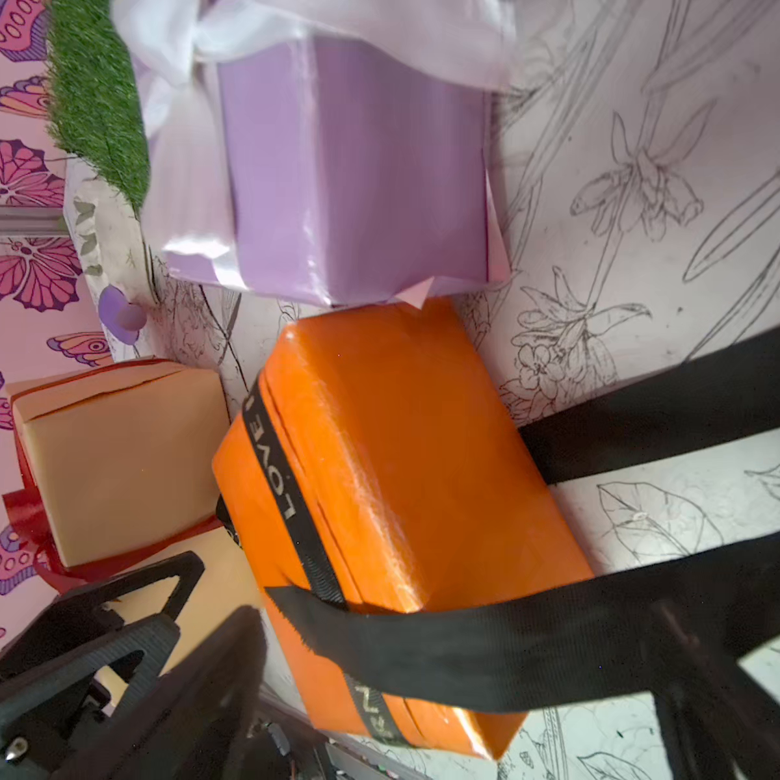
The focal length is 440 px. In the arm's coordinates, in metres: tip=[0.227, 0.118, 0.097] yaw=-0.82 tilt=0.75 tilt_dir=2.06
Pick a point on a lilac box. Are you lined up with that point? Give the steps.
Lilac box: at (353, 170)
Where the gripper would land if lowered vertically: (624, 473)
Error right in the picture ≈ -0.061 m
Error up in the picture ≈ 0.093 m
Picture right, in the arm's axes = (cos(yaw), sin(yaw)) = (cos(-0.82), sin(-0.82)) = (0.682, -0.731)
Picture up, in the arm's axes = (-sin(yaw), cos(yaw)) = (0.731, 0.682)
Move = error right × picture right + error up × picture up = -0.061 × (0.682, -0.731) + 0.093 × (0.731, 0.682) = (0.026, 0.108) m
Goal = tip + move = (0.227, 0.118) + (0.026, 0.108) = (0.253, 0.226) m
Length of the move = √(0.026² + 0.108²) = 0.111 m
Lined up (within 0.02 m)? 0.111 ≥ 0.02, so no
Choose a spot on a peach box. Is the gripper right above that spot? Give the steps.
Peach box: at (123, 466)
Where the gripper would land if lowered vertically: (624, 473)
Error right in the picture ≈ -0.351 m
Error up in the picture ≈ -0.083 m
Picture right, in the arm's axes = (cos(yaw), sin(yaw)) = (cos(-0.82), sin(-0.82)) = (0.682, -0.731)
Picture up, in the arm's axes = (-sin(yaw), cos(yaw)) = (0.731, 0.682)
Move = error right × picture right + error up × picture up = -0.351 × (0.682, -0.731) + (-0.083) × (0.731, 0.682) = (-0.300, 0.200) m
Goal = tip + move = (0.227, 0.118) + (-0.300, 0.200) = (-0.073, 0.318) m
Length of the move = √((-0.300)² + 0.200²) = 0.361 m
Lined up (within 0.02 m)? 0.361 ≥ 0.02, so no
